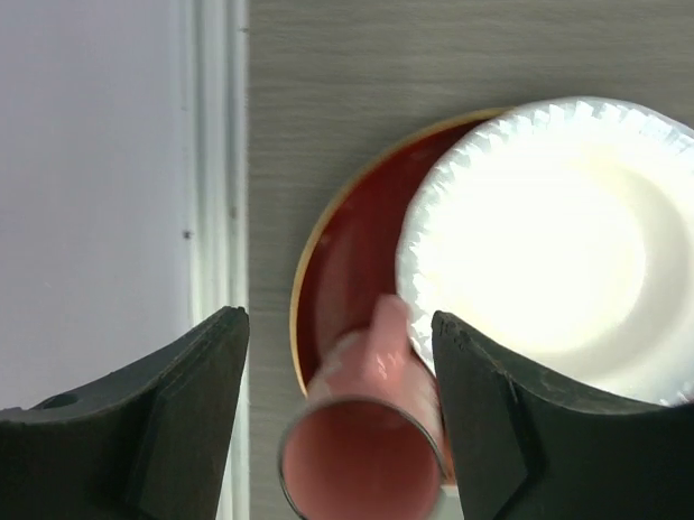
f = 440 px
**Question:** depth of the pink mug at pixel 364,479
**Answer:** 237 mm

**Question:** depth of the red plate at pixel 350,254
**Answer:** 321 mm

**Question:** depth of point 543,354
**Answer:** 300 mm

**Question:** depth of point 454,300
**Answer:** 295 mm

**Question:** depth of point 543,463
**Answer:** 66 mm

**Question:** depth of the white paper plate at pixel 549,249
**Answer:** 293 mm

